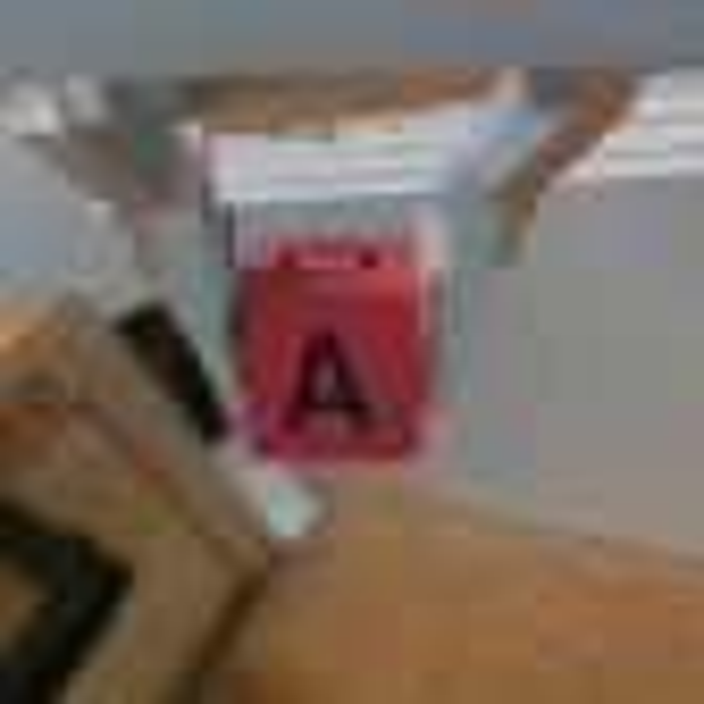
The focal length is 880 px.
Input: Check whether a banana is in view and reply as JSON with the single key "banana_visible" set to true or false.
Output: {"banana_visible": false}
Input: Where along the depth axis is the spot at pixel (683, 507), counting from the camera? Round it.
Output: 43 cm
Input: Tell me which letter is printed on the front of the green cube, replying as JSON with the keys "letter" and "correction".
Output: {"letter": "A", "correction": "The cube is red, not green."}
Input: I'd like to know which is nearer the camera: the spot at pixel (372, 490) or the pink block @ (322, 356).
Output: the pink block @ (322, 356)
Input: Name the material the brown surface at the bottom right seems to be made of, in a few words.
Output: Wood or wood-effect laminate
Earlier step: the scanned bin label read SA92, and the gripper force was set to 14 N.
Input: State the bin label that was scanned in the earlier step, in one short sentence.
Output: The scanned bin label was SA92.
